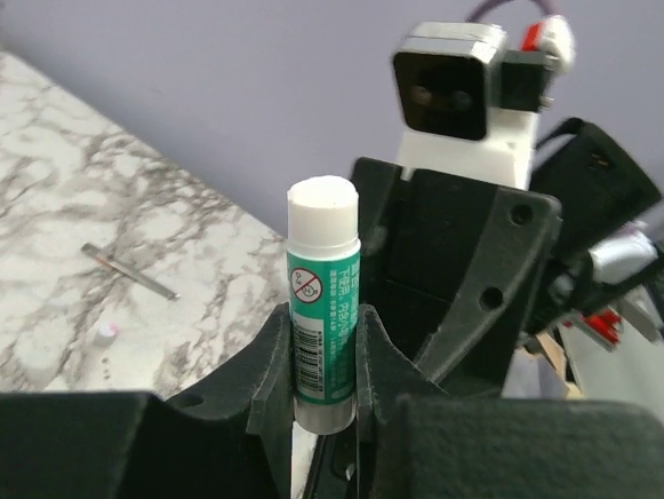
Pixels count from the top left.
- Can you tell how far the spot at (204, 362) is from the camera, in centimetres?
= 57.0
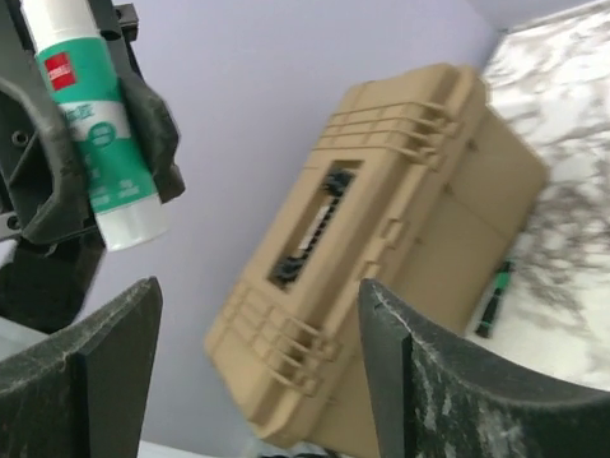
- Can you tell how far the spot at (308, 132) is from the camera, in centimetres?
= 80.8
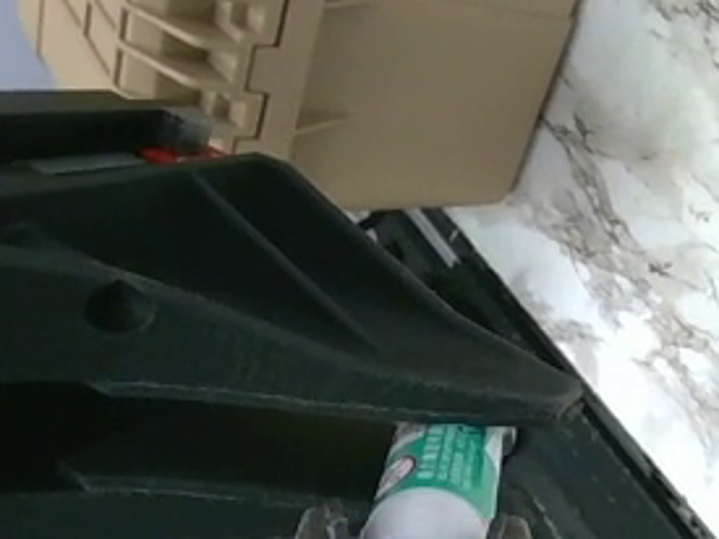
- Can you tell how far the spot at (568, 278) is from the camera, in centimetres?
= 52.4
